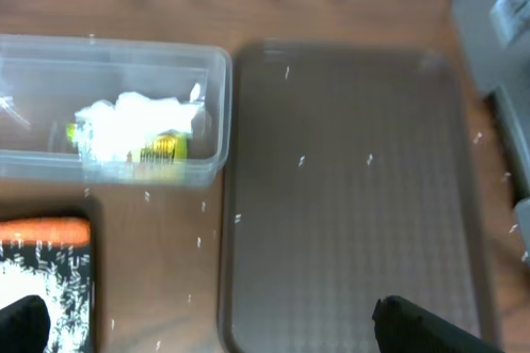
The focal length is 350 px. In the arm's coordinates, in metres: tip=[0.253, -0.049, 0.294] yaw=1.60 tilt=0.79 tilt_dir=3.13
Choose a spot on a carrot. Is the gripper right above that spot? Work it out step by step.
Carrot: pixel (57, 229)
Where the gripper would land: (202, 312)
Offset right in the picture: about -0.157 m
Offset up in the picture: about 0.082 m
Picture right, in the arm's axes = (cos(yaw), sin(yaw)) = (cos(1.60), sin(1.60)) = (-0.029, 1.000)
Picture up, in the arm's axes = (-sin(yaw), cos(yaw)) = (-1.000, -0.029)
Move = offset right * picture right + offset up * picture up = -0.157 * (-0.029, 1.000) + 0.082 * (-1.000, -0.029) = (-0.077, -0.159) m
New position = tip + move = (0.253, -0.049) + (-0.077, -0.159) = (0.176, -0.208) m
Distance to move = sqrt((-0.077)^2 + (-0.159)^2) = 0.177 m
Lined up (within 0.02 m)? 0.177 >= 0.02, so no
